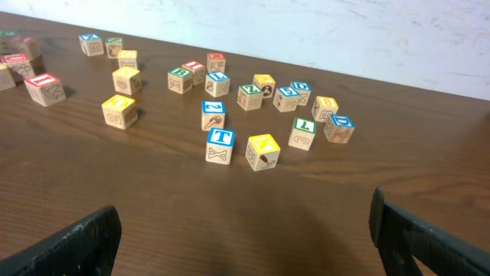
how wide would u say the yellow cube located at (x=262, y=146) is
43 mm
